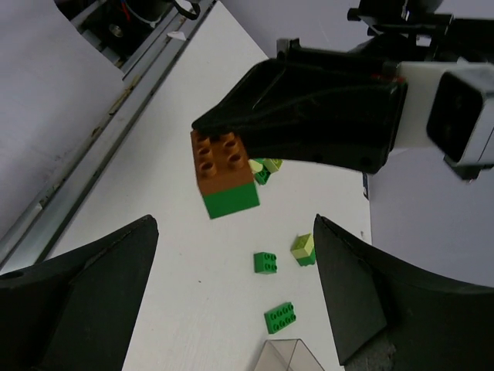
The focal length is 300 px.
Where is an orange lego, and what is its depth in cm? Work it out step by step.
Location: (220, 158)
Edges: (194, 164), (245, 150)
Apparent span = sqrt((245 - 194)**2 + (164 - 150)**2) = 53 px
Physical span ~ 3.1 cm
Distance from the camera = focal length * physical span / apparent span = 300 * 3.1 / 53 = 17.5 cm
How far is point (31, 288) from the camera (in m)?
0.063
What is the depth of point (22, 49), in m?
0.333
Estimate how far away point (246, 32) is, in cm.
73.4
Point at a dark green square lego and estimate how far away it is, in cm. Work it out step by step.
Location: (265, 260)
Edges: (265, 253), (265, 273)
Apparent span = 273 - 253 = 20 px
Physical span ~ 3.3 cm
Distance from the camera = focal length * physical span / apparent span = 300 * 3.3 / 20 = 49.5 cm
